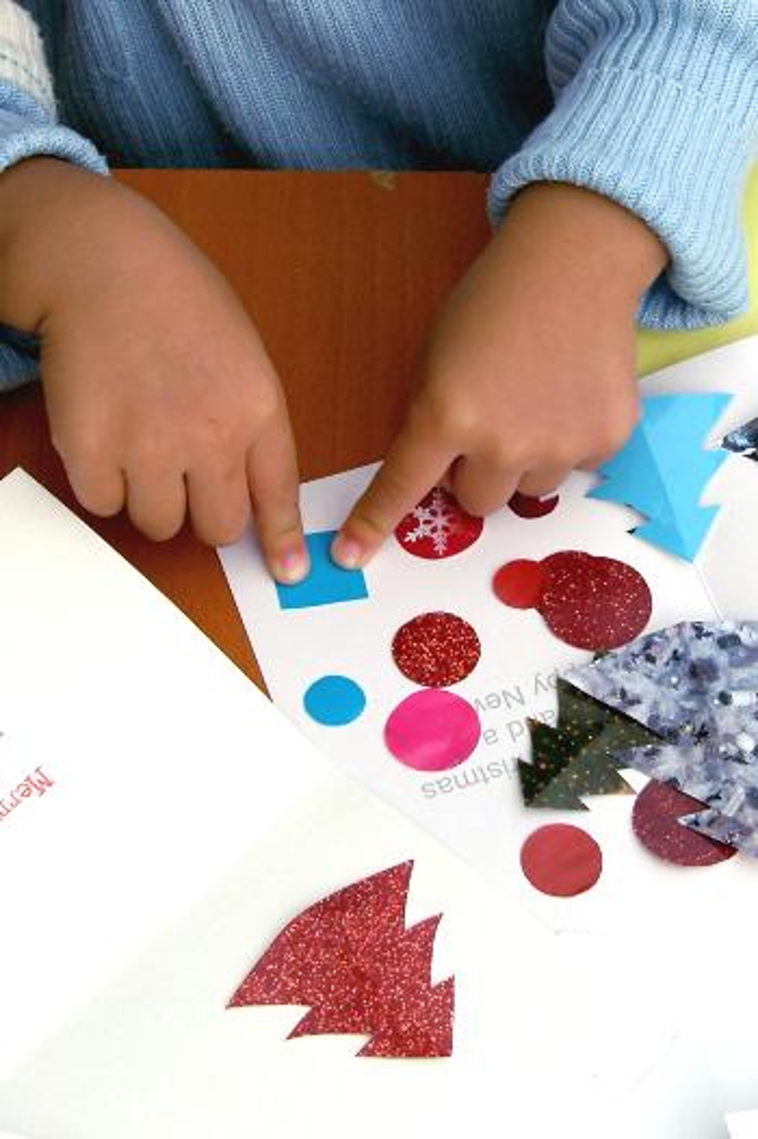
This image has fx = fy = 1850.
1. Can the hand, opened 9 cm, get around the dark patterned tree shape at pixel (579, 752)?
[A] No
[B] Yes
B
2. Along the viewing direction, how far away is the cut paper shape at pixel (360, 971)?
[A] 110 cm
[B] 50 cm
B
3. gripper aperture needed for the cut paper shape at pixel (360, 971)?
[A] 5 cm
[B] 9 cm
A
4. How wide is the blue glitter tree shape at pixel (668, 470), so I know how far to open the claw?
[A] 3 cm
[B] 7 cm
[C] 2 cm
A
